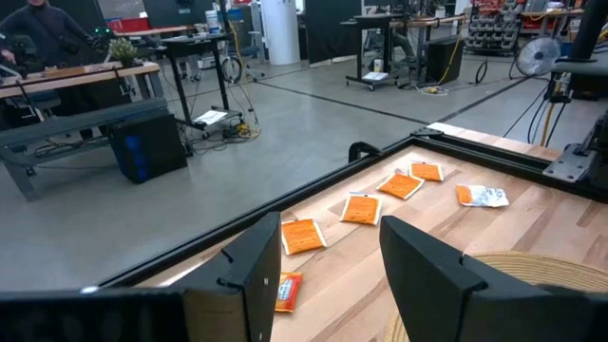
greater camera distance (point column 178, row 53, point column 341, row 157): Point column 178, row 53.
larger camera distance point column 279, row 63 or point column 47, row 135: Point column 279, row 63.
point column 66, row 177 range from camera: 8.9 ft.
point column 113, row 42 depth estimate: 7.8 ft.
